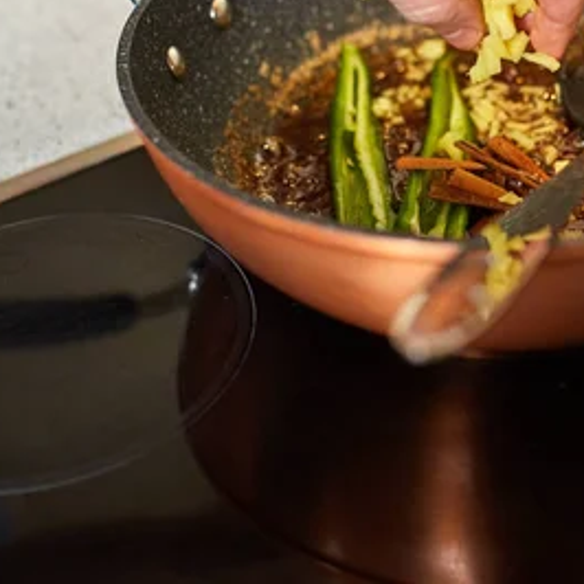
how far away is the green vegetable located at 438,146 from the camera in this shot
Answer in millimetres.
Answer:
824
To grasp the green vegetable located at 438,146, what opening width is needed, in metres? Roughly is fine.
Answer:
0.02
